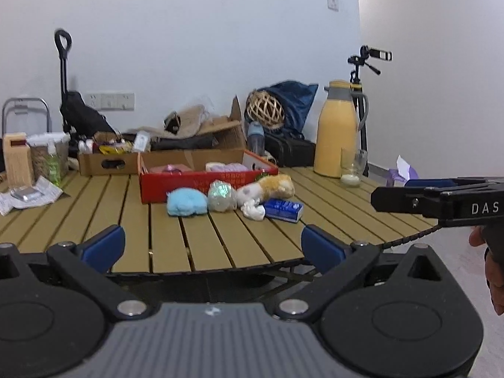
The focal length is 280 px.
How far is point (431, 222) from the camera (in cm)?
48.2
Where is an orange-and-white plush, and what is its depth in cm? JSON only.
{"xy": [267, 188], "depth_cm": 57.7}
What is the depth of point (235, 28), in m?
1.34
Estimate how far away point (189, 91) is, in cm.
137.0
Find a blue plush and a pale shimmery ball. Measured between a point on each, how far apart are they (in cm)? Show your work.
Blue plush: at (186, 203), depth ≈ 53.1 cm
Pale shimmery ball: at (222, 195), depth ≈ 54.9 cm
Gap in the image plane ≈ 7.0 cm
Depth gap = 54.9 − 53.1 = 1.8 cm
Total distance = √(gap in the image plane² + depth gap²) = √(7.0² + 1.8²) = 7.2 cm
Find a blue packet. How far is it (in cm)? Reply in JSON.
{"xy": [283, 209], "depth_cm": 52.9}
